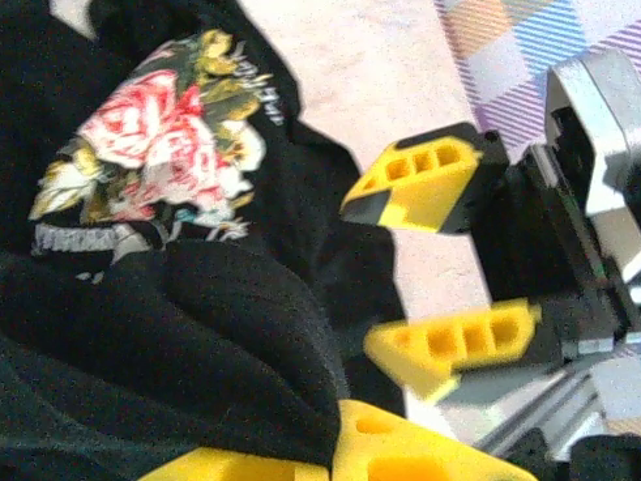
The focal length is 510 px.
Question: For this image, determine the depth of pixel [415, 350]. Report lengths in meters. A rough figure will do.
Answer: 0.19 m or so.

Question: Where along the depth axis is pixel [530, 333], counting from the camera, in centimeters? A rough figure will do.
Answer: Its depth is about 18 cm.

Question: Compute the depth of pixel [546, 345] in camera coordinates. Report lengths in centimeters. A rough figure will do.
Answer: Depth: 18 cm.

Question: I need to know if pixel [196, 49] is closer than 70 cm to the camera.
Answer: yes

